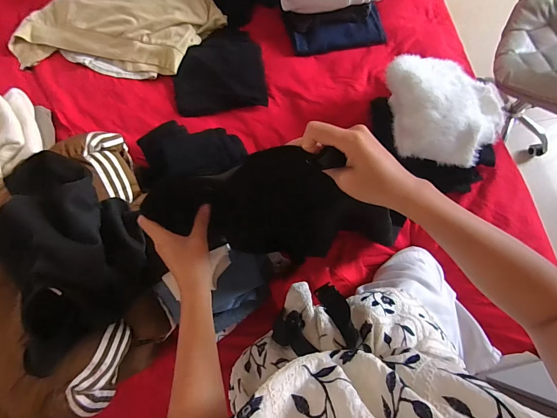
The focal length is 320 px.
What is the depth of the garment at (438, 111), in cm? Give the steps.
Edge pixels: (388, 105), (504, 105)
Real size ≈ 28.6 cm
Size in the image = 504 - 388 = 116 px
Depth = focal length · real size / size in the image = 320 · 28.6 / 116 = 78.9 cm
